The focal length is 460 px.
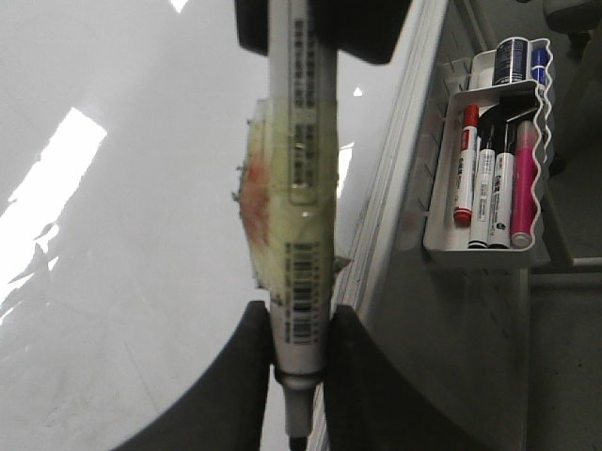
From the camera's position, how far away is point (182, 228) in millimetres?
215

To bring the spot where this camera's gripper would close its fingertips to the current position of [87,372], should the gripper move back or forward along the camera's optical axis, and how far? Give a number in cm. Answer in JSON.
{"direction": "forward", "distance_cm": 6.2}

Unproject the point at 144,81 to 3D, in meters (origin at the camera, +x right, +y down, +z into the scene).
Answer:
(-0.085, -0.068, 0.254)

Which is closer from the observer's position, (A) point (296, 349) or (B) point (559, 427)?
(A) point (296, 349)

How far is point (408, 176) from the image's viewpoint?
263 mm

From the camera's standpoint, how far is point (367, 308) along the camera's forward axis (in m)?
0.21

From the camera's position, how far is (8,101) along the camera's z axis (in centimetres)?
22.9

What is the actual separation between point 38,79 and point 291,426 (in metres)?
0.22

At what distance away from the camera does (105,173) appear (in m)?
0.22

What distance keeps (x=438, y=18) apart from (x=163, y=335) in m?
0.29

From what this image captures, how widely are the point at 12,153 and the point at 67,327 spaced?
8.9 cm

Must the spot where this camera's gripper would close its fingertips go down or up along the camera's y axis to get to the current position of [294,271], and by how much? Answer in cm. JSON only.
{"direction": "up", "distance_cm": 2.0}

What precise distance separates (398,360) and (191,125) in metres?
0.25

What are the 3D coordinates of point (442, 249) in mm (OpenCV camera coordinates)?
(123, 37, 405)

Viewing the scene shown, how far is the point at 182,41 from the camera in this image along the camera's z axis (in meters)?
0.28

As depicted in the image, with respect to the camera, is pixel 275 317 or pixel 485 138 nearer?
pixel 275 317

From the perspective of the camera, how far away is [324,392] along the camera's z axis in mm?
108

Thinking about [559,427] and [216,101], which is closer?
[216,101]

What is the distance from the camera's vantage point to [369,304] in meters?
0.21

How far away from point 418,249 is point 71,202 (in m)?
0.30

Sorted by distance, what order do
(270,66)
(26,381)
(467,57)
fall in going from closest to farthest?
(270,66) < (26,381) < (467,57)

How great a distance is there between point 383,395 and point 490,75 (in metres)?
0.57

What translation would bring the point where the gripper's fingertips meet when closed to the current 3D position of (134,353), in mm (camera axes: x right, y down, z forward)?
(-65, 25, 68)

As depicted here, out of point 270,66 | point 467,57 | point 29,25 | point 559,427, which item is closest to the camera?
point 270,66

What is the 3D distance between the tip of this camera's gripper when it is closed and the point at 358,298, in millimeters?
103

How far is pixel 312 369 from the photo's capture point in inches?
3.93

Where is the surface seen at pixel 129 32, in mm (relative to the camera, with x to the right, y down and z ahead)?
(-99, -100, 268)
